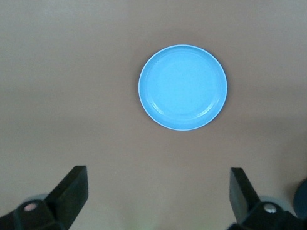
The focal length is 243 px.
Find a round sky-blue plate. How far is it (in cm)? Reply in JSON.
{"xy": [181, 88], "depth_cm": 56.3}
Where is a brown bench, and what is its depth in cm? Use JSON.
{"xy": [100, 22], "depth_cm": 54.4}
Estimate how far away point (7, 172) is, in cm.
63.5
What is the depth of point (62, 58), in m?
0.565
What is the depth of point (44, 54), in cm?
56.4
